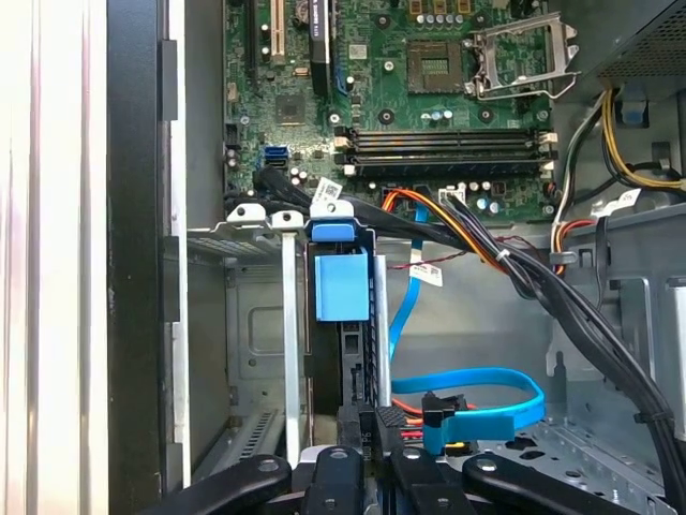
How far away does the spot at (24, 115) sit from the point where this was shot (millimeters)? Looks like 331 mm.
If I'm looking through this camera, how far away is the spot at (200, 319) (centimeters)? I'd estimate 25.3 cm.
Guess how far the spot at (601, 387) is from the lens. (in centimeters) Roughly 27.8 cm.
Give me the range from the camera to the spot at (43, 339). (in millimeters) Estimated at 321 mm.
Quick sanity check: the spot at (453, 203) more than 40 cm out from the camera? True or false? false
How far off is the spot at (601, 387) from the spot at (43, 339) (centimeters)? 40.2 cm
